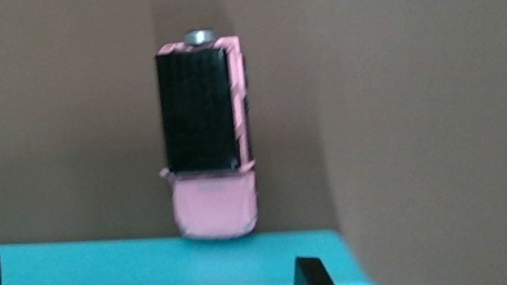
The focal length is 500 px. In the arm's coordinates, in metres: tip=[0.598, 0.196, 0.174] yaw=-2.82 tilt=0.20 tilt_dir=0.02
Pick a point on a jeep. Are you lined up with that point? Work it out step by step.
Jeep: at (208, 129)
Where the gripper would land: (206, 177)
Gap right in the picture: about 0.002 m
Gap up in the picture: about 0.029 m
Picture right, in the arm's axes = (cos(yaw), sin(yaw)) = (cos(-2.82), sin(-2.82)) = (-0.949, -0.316)
Picture up, in the arm's axes = (-sin(yaw), cos(yaw)) = (0.316, -0.949)
Move = gap right * picture right + gap up * picture up = 0.002 * (-0.949, -0.316) + 0.029 * (0.316, -0.949) = (0.007, -0.028) m
Goal = tip + move = (0.598, 0.196) + (0.007, -0.028) = (0.605, 0.168) m
Distance to move = sqrt(0.007^2 + (-0.028)^2) = 0.029 m
Lined up (within 0.02 m)? 0.029 >= 0.02, so no
